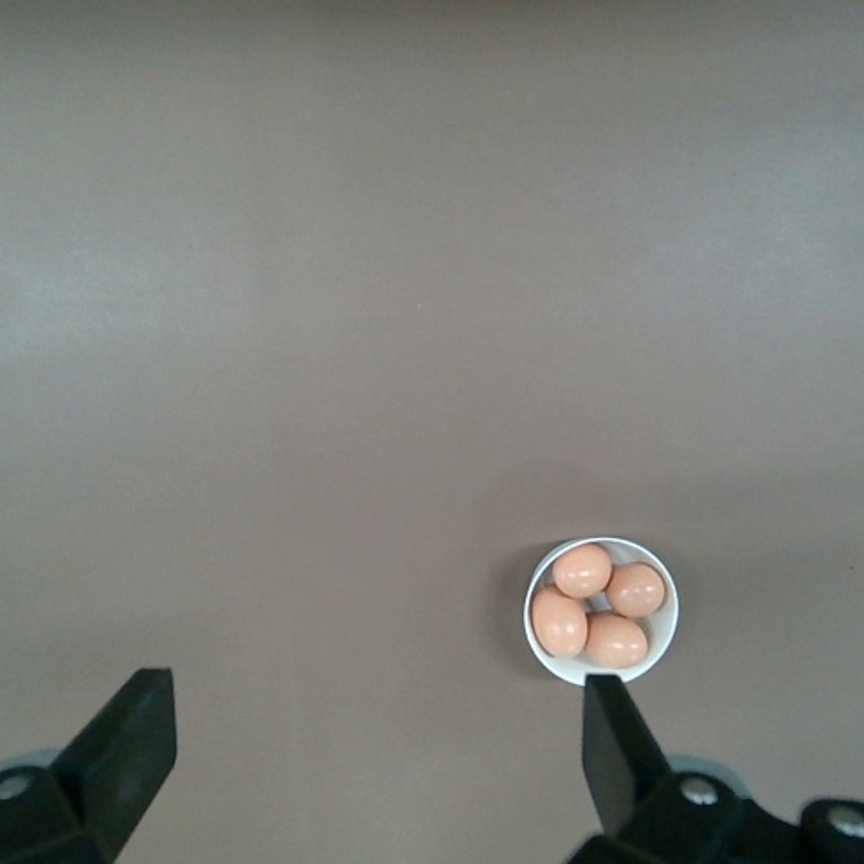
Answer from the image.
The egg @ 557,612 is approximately 1.6 inches in width.
